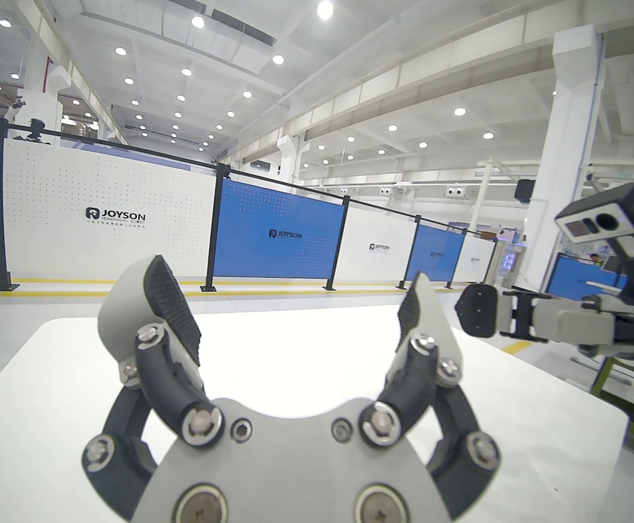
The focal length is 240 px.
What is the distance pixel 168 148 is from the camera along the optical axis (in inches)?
410.78

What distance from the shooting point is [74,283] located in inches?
71.25

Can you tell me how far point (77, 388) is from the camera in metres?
0.28

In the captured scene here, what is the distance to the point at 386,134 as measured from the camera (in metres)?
8.06

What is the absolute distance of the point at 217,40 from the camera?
22.519ft

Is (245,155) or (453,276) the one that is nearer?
(453,276)

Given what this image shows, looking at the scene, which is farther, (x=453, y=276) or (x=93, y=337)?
(x=453, y=276)

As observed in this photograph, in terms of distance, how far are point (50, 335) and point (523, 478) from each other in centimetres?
71.8

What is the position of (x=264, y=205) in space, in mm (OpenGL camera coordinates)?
(-356, 585, -2367)

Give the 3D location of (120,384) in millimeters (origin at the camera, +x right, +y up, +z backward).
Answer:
(-245, -164, -309)

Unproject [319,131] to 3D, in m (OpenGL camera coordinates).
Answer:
(0.761, 5.049, -8.926)

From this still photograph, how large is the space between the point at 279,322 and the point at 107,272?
2035 mm

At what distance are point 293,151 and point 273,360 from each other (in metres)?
9.92

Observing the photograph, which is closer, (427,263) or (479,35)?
(427,263)

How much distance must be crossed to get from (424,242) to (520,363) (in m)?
3.60

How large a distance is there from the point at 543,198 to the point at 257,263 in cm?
608.1

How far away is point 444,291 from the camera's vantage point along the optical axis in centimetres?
391.0

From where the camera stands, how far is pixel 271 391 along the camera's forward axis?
1.141 ft

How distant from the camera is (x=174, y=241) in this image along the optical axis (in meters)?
2.07

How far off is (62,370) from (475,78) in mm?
8568

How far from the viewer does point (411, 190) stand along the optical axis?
8015mm

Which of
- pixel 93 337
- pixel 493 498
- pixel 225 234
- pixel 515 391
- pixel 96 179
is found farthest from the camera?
pixel 225 234

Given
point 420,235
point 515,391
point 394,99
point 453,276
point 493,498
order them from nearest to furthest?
point 493,498, point 515,391, point 420,235, point 453,276, point 394,99
